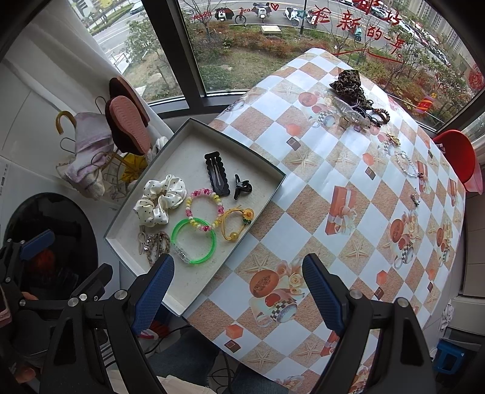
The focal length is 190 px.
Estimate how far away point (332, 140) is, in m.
0.335
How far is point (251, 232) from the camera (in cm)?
31.1
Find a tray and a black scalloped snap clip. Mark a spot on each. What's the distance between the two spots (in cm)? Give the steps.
Tray: pixel (181, 158), depth ≈ 34.1 cm
Black scalloped snap clip: pixel (214, 163), depth ≈ 32.4 cm
Difference in the image plane ≈ 7.1 cm
Depth difference = 34.1 - 32.4 = 1.7 cm
Total distance = √(difference in the image plane² + depth difference²) = √(7.1² + 1.7²) = 7.3 cm
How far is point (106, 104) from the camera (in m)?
0.354
